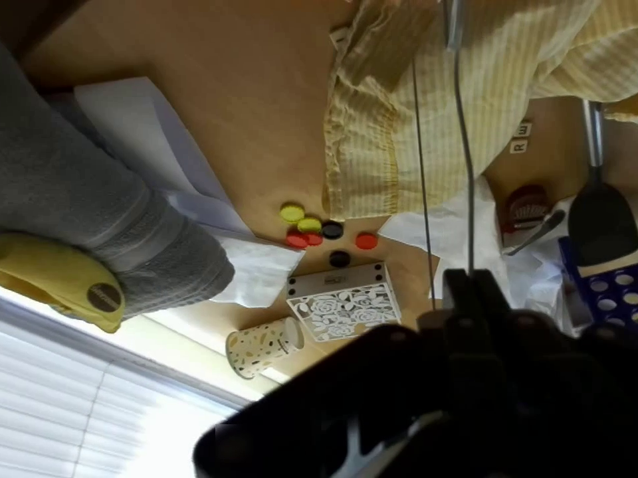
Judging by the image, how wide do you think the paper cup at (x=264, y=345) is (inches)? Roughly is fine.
3 inches
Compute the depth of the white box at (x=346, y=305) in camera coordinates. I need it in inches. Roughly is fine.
29 inches
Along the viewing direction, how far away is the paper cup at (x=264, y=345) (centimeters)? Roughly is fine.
79 centimeters
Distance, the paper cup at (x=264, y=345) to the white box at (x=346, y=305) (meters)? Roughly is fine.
0.16 meters
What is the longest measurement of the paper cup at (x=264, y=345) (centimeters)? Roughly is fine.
13 centimeters
